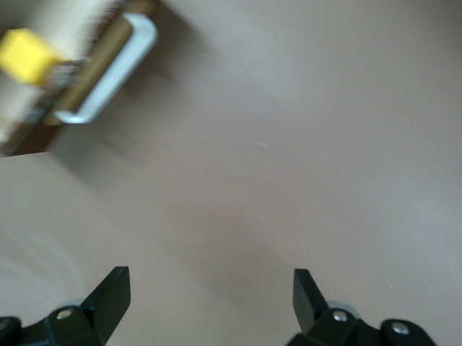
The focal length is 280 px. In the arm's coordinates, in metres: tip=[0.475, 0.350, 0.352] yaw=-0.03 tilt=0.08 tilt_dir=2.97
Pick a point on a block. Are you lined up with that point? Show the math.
Block: pixel (25, 54)
Going straight down, the gripper lands at: (241, 185)
Error right in the picture ≈ -0.262 m
Error up in the picture ≈ 0.193 m
Picture right, in the arm's axes = (cos(yaw), sin(yaw)) = (cos(-0.03), sin(-0.03)) = (1.000, -0.030)
Picture up, in the arm's axes = (-sin(yaw), cos(yaw)) = (0.030, 1.000)
Move = error right × picture right + error up × picture up = -0.262 × (1.000, -0.030) + 0.193 × (0.030, 1.000) = (-0.256, 0.201) m
New position = tip + move = (0.475, 0.350) + (-0.256, 0.201) = (0.219, 0.551) m
Length of the move = √((-0.256)² + 0.201²) = 0.325 m
Lined up (within 0.02 m)? 0.325 ≥ 0.02, so no
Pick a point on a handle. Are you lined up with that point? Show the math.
Handle: pixel (108, 79)
Going straight down, the gripper lands at: (241, 185)
Error right in the picture ≈ -0.165 m
Error up in the picture ≈ 0.164 m
Picture right, in the arm's axes = (cos(yaw), sin(yaw)) = (cos(-0.03), sin(-0.03)) = (1.000, -0.030)
Picture up, in the arm's axes = (-sin(yaw), cos(yaw)) = (0.030, 1.000)
Move = error right × picture right + error up × picture up = -0.165 × (1.000, -0.030) + 0.164 × (0.030, 1.000) = (-0.160, 0.169) m
New position = tip + move = (0.475, 0.350) + (-0.160, 0.169) = (0.315, 0.519) m
Length of the move = √((-0.160)² + 0.169²) = 0.233 m
Lined up (within 0.02 m)? 0.233 ≥ 0.02, so no
